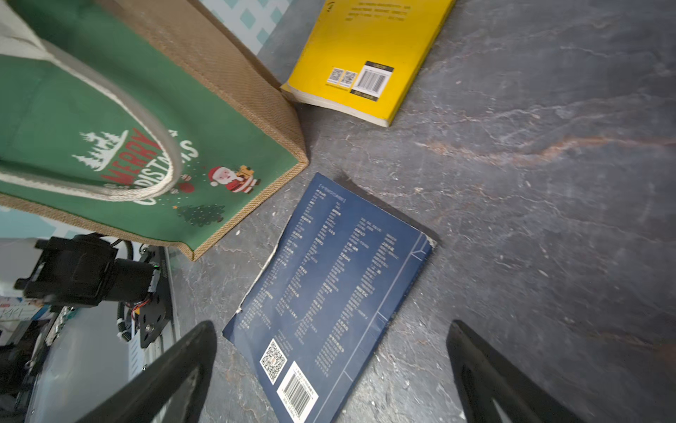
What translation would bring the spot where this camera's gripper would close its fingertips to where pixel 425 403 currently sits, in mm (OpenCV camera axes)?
(60, 69, 57)

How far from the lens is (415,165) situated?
0.217 meters

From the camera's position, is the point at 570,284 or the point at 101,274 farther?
the point at 101,274

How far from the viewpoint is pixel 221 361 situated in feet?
0.879

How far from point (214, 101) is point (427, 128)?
0.206 metres

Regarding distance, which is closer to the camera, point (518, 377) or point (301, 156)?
point (518, 377)

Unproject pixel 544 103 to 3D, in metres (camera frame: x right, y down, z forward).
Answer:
(0.158, -0.069, 0.175)

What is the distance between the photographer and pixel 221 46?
0.264m

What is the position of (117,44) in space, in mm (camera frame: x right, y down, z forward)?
(-162, -113, 178)

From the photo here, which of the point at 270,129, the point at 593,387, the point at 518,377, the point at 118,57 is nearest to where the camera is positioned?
the point at 518,377

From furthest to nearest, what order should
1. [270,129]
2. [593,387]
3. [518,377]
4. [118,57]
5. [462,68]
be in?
[270,129], [462,68], [118,57], [593,387], [518,377]

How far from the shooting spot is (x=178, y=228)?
1.104 ft

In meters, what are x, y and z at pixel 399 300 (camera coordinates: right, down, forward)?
(0.050, 0.066, 0.175)

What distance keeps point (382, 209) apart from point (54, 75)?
0.902 feet

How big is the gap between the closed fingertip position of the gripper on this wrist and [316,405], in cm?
12.9

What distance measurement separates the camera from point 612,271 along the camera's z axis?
12.8cm

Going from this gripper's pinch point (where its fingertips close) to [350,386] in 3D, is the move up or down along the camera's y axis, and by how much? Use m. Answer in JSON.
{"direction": "down", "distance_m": 0.075}

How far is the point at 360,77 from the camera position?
0.258 m

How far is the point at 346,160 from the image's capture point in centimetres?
26.8

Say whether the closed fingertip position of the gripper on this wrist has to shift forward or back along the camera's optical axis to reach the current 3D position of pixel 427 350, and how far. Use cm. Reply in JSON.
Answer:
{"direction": "forward", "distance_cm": 6.7}

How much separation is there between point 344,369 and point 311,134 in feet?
0.828

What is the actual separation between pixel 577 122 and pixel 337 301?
0.690 feet

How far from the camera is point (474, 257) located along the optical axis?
0.542ft

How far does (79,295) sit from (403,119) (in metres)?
0.477

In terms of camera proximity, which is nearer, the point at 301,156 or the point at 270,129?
the point at 270,129

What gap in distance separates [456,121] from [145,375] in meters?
0.246

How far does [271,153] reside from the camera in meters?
0.288
